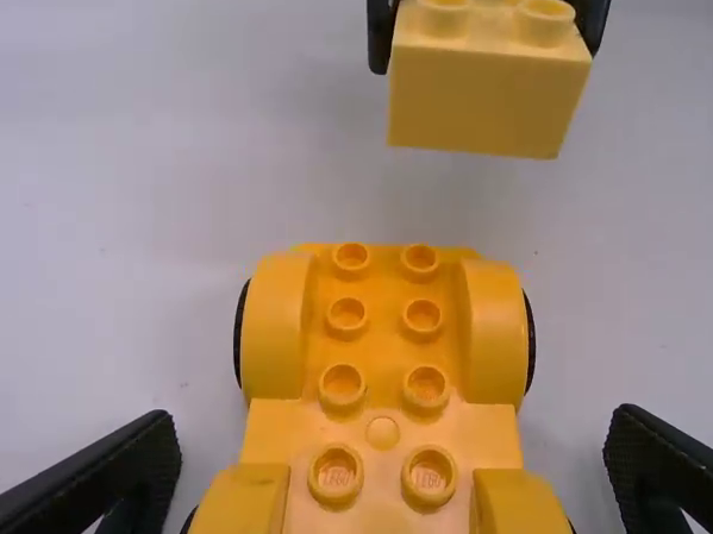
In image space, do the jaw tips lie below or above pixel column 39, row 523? above
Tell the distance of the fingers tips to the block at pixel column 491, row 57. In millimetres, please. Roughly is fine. 73
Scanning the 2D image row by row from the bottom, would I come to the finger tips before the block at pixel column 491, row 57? yes
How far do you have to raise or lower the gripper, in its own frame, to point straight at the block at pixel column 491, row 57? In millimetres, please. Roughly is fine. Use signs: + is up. 70
